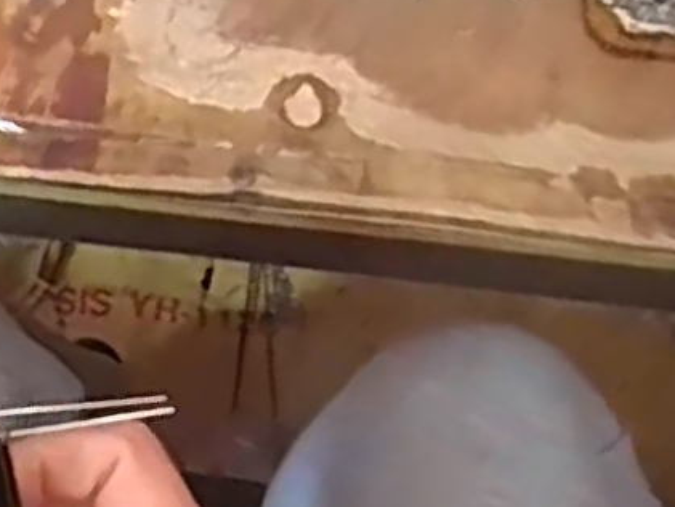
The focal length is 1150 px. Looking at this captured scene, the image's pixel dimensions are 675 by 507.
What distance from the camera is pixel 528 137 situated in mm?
421

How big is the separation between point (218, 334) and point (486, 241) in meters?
0.75

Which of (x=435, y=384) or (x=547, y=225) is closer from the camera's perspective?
(x=547, y=225)

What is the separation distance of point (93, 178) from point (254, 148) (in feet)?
0.19

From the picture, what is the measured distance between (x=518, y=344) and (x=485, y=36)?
0.12 metres

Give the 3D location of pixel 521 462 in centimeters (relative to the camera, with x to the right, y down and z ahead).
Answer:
(6.7, 7.7, 43.7)

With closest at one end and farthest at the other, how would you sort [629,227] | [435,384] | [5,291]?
[629,227]
[435,384]
[5,291]

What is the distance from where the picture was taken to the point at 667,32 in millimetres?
421

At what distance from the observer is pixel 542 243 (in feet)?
1.34

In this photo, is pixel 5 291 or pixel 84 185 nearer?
pixel 84 185

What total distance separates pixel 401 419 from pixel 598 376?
1.916 ft

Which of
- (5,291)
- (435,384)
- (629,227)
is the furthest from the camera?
(5,291)

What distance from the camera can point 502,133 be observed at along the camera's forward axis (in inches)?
16.60

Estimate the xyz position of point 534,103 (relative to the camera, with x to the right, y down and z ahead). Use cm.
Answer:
(7.1, -5.5, 42.8)

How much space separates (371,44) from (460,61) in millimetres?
34

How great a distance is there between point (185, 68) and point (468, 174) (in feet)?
0.37

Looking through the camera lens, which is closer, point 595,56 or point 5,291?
point 595,56

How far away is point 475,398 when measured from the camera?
1.459 feet

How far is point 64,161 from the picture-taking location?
0.41 meters

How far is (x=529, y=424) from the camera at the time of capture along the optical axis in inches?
17.48

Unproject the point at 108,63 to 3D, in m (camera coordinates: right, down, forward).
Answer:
(-0.086, -0.072, 0.423)

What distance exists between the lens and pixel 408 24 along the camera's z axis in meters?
0.44

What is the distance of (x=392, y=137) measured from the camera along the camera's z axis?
0.42 meters
